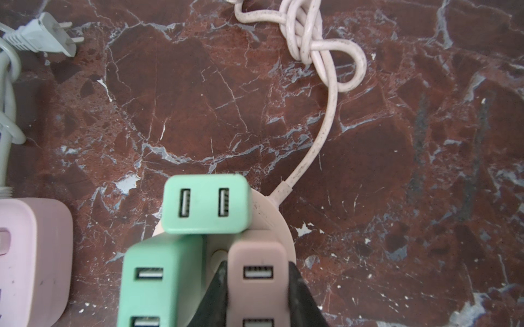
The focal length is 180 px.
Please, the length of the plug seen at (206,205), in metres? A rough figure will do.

approximately 0.04 metres

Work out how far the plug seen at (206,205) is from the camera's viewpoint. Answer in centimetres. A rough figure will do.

approximately 8 centimetres

